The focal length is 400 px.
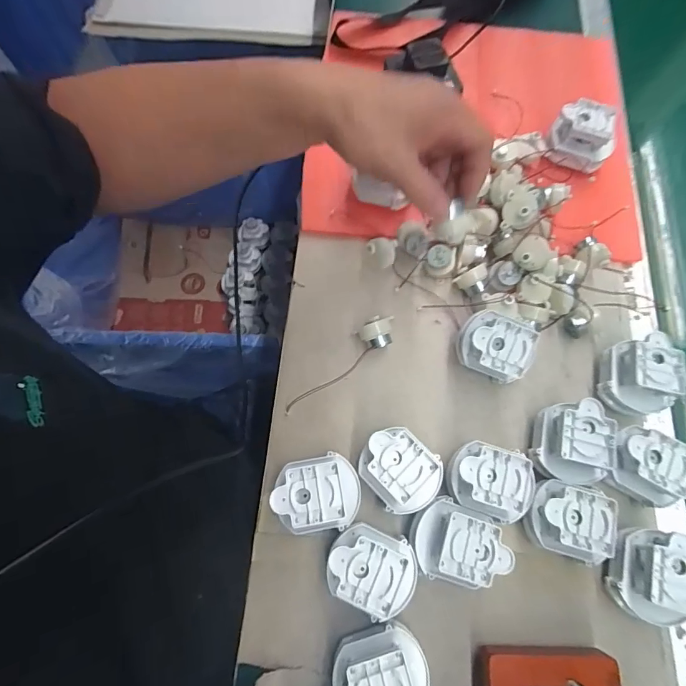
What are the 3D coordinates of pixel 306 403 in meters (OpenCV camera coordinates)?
(-0.034, 0.058, 0.384)

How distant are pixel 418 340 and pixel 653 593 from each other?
274 mm

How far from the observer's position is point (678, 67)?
105.2 cm

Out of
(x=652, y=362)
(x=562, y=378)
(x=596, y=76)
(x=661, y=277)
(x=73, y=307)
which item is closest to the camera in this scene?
(x=652, y=362)

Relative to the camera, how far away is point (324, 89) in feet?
0.88

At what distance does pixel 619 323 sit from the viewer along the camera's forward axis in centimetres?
40.8

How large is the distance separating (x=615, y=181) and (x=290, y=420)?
1.471 ft

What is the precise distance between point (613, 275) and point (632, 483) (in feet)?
0.74

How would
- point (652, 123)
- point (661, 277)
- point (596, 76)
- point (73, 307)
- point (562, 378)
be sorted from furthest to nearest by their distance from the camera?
point (652, 123)
point (73, 307)
point (596, 76)
point (661, 277)
point (562, 378)

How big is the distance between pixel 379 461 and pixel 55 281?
0.58 m

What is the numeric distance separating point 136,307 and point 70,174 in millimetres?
669

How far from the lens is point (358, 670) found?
0.898ft

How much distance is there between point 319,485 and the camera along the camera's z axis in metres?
0.31

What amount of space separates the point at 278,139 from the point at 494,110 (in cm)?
35.0

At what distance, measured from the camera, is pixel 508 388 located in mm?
391

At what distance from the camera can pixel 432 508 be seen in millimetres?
328

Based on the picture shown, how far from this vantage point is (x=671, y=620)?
0.30 metres

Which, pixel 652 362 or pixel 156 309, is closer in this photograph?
pixel 652 362

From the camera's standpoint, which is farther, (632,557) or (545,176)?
(545,176)

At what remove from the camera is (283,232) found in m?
0.90

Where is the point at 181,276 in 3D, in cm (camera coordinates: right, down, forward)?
(-36.3, -14.8, 93.0)

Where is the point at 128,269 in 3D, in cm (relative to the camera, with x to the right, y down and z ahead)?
(-48.3, -16.4, 93.6)

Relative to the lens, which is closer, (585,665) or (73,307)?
(585,665)
